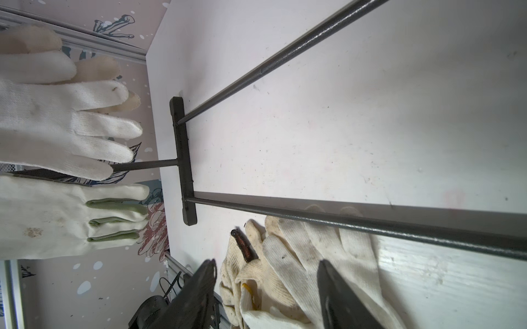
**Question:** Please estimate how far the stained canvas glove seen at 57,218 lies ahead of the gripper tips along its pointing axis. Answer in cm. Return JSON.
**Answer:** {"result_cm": 12.4}

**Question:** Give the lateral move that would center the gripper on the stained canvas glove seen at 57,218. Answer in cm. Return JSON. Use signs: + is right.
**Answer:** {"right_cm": -27.7}

